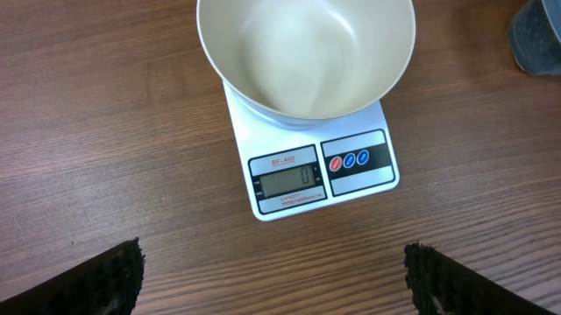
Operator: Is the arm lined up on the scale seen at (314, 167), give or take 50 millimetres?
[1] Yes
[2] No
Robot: [2] No
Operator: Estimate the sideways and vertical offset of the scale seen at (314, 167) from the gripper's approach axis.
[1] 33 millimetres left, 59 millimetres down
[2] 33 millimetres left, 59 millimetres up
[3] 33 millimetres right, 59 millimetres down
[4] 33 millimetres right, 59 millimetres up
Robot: [3] 33 millimetres right, 59 millimetres down
